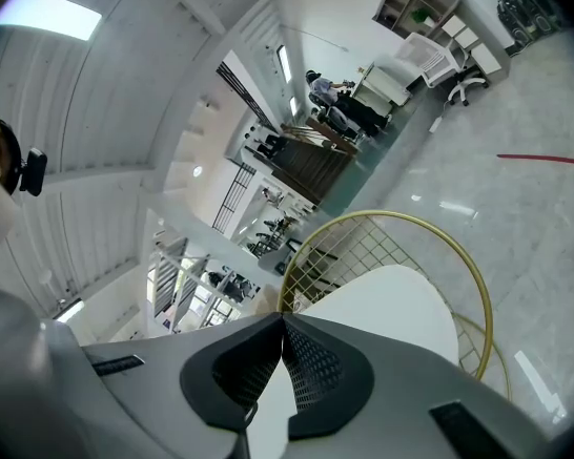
Seen from the camera, of the spot at pixel [146, 273] and the spot at pixel [166, 261] the further one is the spot at pixel [146, 273].
Checking the spot at pixel [163, 230] against the spot at pixel [402, 150], the farther from the camera turns out to be the spot at pixel [163, 230].
When the spot at pixel [138, 204] and the spot at pixel [315, 159] are compared by camera distance, the farther is the spot at pixel [315, 159].
As the crow flies, the spot at pixel [402, 150] to the spot at pixel [138, 204] is 11 ft.
The vector from the spot at pixel [206, 231] to the spot at pixel [146, 273] has a length of 7 ft.
The range from the camera to the spot at pixel [206, 231] is 6 ft.
The distance separating the spot at pixel [163, 230] and the spot at pixel [166, 261] is roughly 14 ft.
